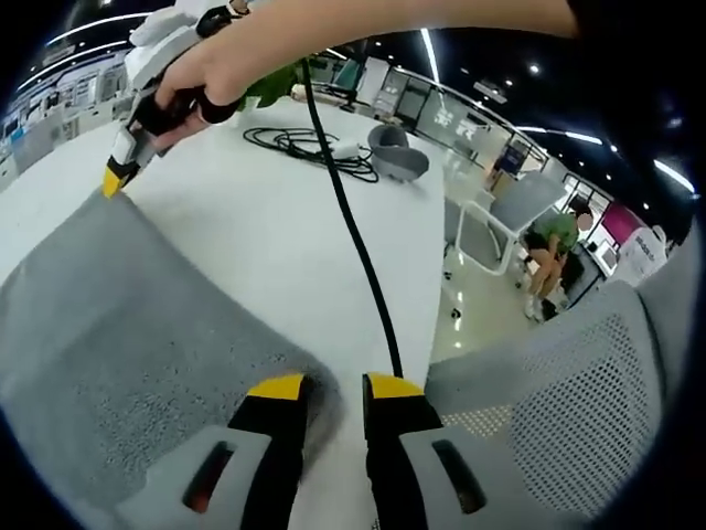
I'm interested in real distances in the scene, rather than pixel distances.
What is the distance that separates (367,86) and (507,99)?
359.0 cm

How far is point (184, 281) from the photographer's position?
0.153 m

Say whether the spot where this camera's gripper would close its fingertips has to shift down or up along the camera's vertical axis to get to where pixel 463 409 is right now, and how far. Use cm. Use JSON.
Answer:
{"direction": "down", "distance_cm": 5.1}

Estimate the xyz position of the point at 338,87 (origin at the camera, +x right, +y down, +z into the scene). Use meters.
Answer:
(-0.052, -1.349, 1.361)

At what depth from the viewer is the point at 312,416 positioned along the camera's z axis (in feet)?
0.396

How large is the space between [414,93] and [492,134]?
216.9 centimetres

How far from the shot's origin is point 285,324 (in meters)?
0.160

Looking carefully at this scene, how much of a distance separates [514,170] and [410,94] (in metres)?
3.183

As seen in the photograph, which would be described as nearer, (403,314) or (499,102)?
(403,314)

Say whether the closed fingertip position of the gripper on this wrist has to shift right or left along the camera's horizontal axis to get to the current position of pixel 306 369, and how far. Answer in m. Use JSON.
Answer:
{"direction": "left", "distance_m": 0.023}

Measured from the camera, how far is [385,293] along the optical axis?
215 millimetres

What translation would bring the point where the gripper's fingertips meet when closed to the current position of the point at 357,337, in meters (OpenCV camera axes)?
(0.012, 0.001, 0.048)

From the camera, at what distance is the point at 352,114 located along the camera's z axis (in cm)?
118.5

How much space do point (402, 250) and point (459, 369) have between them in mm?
155

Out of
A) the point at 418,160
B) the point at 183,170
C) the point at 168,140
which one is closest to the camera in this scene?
the point at 168,140

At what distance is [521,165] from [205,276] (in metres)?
6.539

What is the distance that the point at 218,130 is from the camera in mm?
418

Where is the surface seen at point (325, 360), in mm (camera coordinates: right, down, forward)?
(-13, 62, 151)

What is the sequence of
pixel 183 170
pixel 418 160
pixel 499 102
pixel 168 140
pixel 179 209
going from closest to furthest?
pixel 168 140 → pixel 179 209 → pixel 183 170 → pixel 418 160 → pixel 499 102

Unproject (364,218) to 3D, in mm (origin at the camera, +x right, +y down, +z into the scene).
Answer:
(25, -67, 300)

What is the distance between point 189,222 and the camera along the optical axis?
0.196m

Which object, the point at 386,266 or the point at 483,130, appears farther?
the point at 483,130

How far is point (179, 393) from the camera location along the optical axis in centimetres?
9.9

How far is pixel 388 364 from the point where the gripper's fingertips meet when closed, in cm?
5.6

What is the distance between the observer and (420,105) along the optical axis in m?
4.502

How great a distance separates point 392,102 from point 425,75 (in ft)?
3.842
